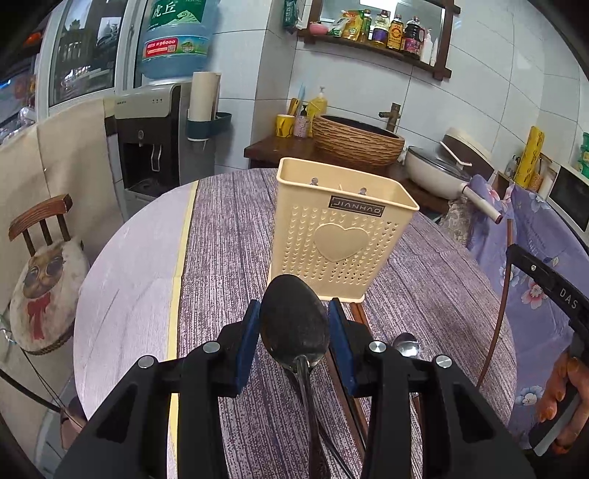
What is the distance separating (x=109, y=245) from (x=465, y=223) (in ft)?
3.405

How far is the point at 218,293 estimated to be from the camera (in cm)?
26.7

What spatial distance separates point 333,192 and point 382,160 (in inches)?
26.62

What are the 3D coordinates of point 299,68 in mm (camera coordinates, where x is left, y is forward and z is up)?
(-24, 880, 906)

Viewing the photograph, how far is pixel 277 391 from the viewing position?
18.8cm

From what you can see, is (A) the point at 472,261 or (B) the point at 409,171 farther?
(B) the point at 409,171

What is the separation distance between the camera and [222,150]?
848mm

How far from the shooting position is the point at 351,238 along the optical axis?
22.0 centimetres

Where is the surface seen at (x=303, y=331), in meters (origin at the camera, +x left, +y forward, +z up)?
(-0.004, 0.106, -0.041)

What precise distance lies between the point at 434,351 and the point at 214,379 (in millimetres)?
295

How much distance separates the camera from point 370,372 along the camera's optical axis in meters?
0.068

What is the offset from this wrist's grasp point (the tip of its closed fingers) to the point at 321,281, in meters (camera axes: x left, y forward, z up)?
(-0.032, 0.136, -0.006)

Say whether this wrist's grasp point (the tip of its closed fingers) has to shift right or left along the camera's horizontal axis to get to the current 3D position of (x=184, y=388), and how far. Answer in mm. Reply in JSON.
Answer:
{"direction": "left", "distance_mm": 34}

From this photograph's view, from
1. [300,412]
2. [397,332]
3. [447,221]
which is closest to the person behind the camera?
[300,412]

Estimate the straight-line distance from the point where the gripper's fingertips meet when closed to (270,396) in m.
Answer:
0.123

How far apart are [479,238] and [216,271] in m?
0.847

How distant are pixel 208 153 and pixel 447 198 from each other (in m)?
0.943

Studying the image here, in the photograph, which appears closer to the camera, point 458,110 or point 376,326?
point 376,326

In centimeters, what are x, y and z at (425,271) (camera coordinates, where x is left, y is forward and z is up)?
(-24.1, 36.9, -4.4)

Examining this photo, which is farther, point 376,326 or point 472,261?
point 472,261

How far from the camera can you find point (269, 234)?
371 millimetres

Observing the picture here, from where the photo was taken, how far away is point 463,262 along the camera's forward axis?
417 mm

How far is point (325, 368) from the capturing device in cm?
21.4

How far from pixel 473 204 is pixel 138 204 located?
1.288 meters

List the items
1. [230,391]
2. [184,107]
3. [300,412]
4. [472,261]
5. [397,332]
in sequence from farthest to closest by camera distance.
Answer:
1. [184,107]
2. [472,261]
3. [397,332]
4. [300,412]
5. [230,391]

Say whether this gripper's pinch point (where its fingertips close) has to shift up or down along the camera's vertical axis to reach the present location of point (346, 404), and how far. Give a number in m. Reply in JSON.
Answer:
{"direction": "down", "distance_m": 0.122}

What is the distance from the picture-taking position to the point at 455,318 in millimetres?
287
